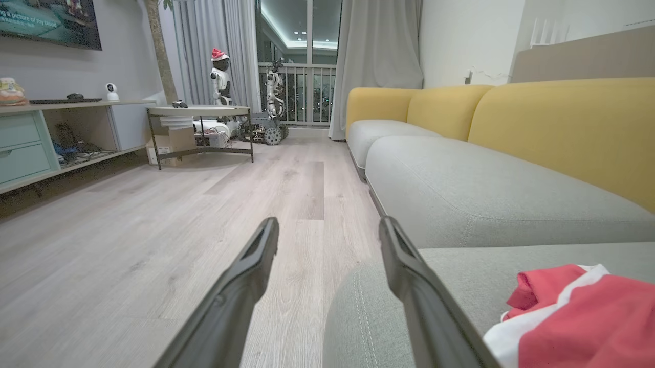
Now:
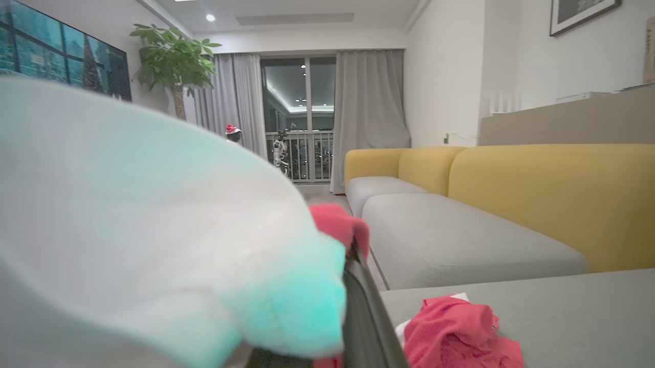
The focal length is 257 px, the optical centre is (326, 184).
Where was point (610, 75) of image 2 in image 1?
out of view
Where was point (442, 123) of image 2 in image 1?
[464, 61]
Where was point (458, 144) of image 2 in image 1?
[485, 83]
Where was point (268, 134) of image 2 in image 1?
[261, 64]
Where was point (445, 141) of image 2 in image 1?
[466, 81]
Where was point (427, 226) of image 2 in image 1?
[456, 170]
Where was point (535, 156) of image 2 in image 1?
[600, 90]
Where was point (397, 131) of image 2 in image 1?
[410, 70]
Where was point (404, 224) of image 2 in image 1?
[425, 166]
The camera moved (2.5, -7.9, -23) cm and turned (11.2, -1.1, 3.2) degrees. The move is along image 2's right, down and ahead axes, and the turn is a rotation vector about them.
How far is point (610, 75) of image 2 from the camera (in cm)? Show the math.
Match in image 1: out of view, so can't triangulate
Estimated depth ≈ 126.4 cm
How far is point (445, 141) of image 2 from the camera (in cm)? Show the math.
Match in image 1: (466, 81)
Lens distortion: small
Corrected for the turn = (466, 81) rotated by (-11.2, 1.1, -3.2) degrees = (460, 128)
Disparity in x = 460 - 445 = 15 px
Pixels from centre = 460 - 326 = 134 px
Depth = (focal length * move right - pixels from centre * move ahead) / disparity = (257 * 2.5 - 134 * (-23)) / 15 = (642.5 - (-3082)) / 15 = 3724.5 / 15 = 248.3 cm
